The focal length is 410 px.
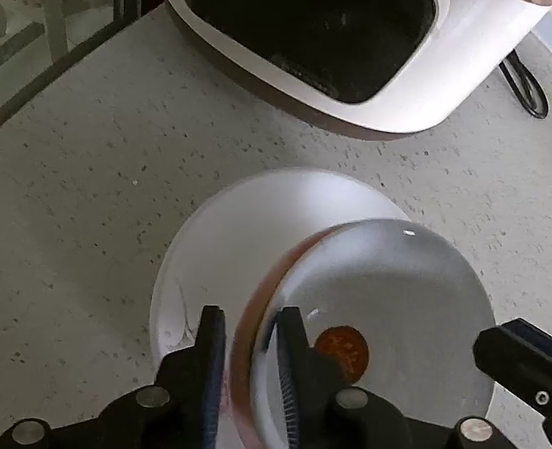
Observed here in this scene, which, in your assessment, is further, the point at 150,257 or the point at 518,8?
the point at 150,257

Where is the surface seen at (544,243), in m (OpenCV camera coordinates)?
(0.219, 0.017, 0.284)

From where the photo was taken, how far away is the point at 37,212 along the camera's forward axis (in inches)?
6.93

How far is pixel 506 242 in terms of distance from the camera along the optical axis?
0.267m

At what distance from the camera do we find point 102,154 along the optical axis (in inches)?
7.68

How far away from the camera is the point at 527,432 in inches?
9.09

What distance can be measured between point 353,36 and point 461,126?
172mm

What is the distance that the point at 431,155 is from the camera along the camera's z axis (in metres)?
0.265

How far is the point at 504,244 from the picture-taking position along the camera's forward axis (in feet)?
0.873

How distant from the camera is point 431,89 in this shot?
0.174 meters

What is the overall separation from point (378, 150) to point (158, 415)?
0.713 feet

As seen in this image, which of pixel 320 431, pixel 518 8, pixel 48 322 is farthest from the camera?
pixel 48 322

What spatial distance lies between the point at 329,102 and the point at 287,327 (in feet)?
0.393

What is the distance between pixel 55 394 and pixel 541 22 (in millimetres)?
500

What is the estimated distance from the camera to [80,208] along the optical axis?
184mm

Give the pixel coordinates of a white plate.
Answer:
[294, 199]

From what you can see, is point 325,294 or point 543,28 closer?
point 325,294

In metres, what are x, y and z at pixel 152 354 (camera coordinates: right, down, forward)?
(-0.053, 0.057, 0.169)
